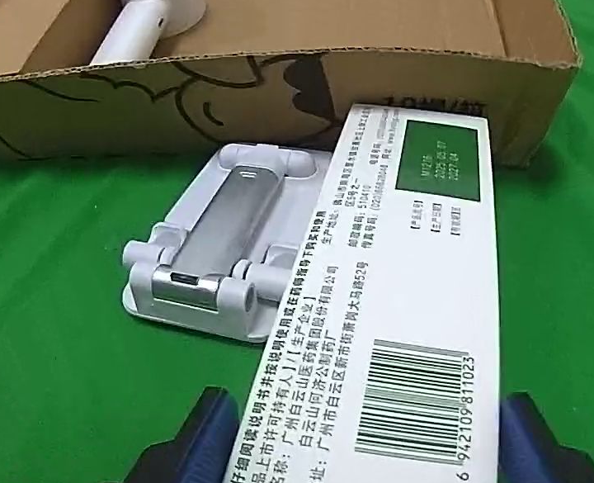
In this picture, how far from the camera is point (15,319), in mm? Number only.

184

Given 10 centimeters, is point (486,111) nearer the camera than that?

no

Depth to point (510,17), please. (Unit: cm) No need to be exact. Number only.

27

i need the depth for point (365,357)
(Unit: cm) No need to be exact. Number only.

13

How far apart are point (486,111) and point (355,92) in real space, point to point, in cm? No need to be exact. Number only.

6

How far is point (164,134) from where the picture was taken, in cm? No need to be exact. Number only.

24

